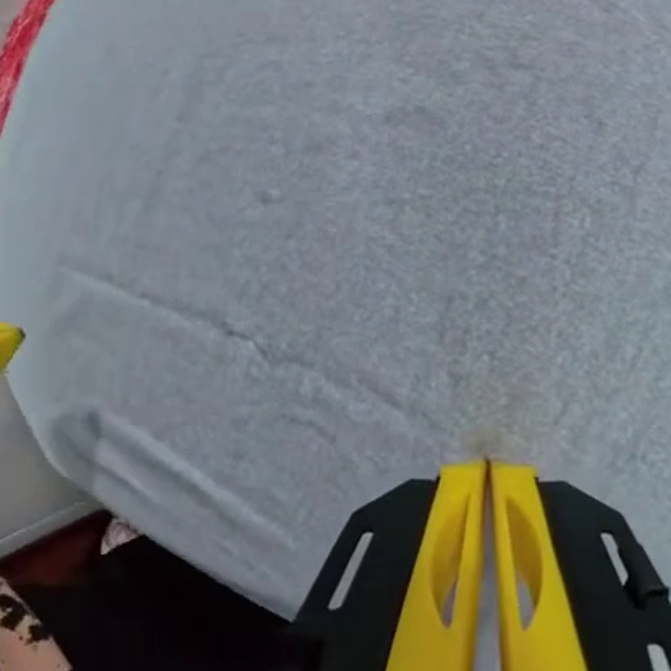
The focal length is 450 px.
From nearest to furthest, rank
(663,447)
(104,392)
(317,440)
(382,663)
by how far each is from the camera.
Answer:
(382,663)
(663,447)
(317,440)
(104,392)

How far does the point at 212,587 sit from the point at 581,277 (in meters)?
0.284

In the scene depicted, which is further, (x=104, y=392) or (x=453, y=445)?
(x=104, y=392)

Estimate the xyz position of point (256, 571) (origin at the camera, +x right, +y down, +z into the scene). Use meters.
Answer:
(-0.051, 0.125, 0.232)

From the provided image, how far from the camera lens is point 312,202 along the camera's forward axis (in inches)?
7.57

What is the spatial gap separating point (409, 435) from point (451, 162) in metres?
0.104

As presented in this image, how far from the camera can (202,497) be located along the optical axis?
246 millimetres

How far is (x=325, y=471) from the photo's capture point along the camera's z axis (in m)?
0.197

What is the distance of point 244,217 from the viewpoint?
0.212m

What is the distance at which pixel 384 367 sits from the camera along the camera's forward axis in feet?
0.583

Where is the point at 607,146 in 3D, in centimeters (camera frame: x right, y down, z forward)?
(8.2, -7.0, 13.1)

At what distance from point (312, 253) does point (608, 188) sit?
0.114 meters

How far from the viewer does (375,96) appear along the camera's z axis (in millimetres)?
176

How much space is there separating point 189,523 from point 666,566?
256 millimetres

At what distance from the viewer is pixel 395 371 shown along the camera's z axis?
175mm

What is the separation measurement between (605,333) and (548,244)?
0.036 metres

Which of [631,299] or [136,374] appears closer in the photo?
[631,299]

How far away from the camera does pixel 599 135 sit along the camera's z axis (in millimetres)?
133

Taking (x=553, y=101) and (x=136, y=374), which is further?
(x=136, y=374)

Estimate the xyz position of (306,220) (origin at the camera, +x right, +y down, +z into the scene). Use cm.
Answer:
(-1.3, -4.8, 19.4)

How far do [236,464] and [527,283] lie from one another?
0.535 feet

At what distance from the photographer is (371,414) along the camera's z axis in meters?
0.182

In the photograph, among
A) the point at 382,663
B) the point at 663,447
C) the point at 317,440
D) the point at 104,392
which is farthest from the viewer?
the point at 104,392
